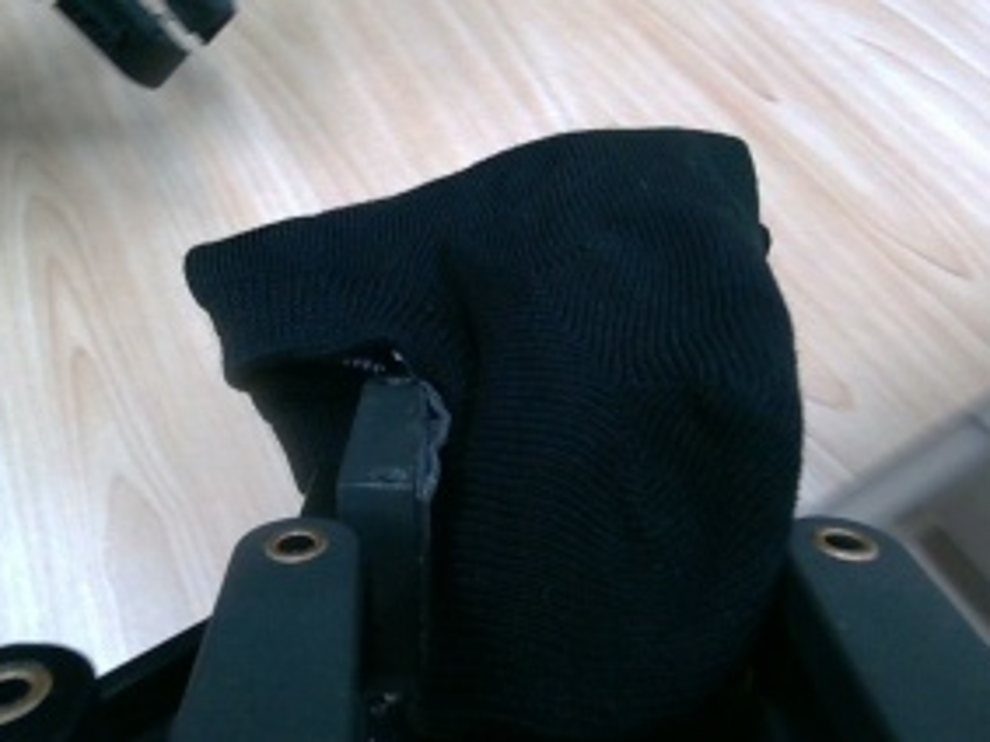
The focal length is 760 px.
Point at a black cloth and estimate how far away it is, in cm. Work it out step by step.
Position in the image: (561, 281)
Edge pixels: (456, 178), (631, 739)
Span in the image = sqrt((631 - 456)^2 + (739 - 178)^2) = 588 px
Real span ≈ 6.3 cm
Depth = focal length * real span / span in the image = 760 * 6.3 / 588 = 8.1 cm
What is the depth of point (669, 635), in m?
0.069
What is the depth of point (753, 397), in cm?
7.1
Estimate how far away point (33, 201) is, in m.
0.328
